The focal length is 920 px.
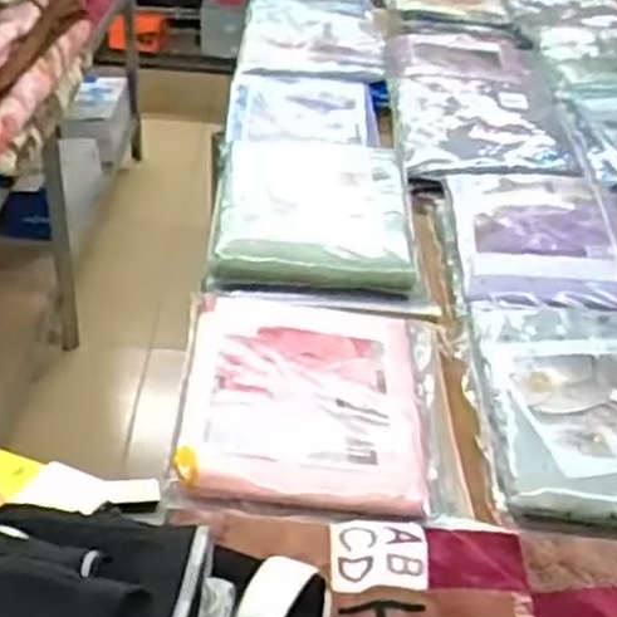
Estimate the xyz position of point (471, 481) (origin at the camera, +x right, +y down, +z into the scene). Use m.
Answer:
(0.186, 0.198, 1.031)

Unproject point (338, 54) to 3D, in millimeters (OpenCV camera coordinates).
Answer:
(67, -554, 2083)

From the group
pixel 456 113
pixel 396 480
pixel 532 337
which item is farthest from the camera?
pixel 456 113

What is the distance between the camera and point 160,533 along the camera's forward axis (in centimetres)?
53.8

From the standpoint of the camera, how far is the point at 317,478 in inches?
36.31

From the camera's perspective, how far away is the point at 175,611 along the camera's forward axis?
504 millimetres

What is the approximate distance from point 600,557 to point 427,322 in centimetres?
59.4

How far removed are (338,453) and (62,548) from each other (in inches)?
17.72

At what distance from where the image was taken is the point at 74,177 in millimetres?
2479

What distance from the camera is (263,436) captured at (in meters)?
0.948

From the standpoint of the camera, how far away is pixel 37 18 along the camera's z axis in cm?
176.3

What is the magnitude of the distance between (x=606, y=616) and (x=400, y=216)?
0.820m

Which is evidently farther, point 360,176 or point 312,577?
point 360,176

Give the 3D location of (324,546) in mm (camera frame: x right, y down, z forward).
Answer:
(13, 185, 701)

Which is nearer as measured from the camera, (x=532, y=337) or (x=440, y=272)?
(x=532, y=337)

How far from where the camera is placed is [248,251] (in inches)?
49.16

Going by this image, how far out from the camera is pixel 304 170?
4.818 feet

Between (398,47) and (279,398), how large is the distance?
62.40 inches

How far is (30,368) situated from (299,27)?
1.051m

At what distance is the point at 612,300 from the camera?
1.295 metres

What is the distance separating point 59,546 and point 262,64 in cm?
163.2

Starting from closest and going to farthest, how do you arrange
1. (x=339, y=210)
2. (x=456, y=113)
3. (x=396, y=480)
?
(x=396, y=480), (x=339, y=210), (x=456, y=113)
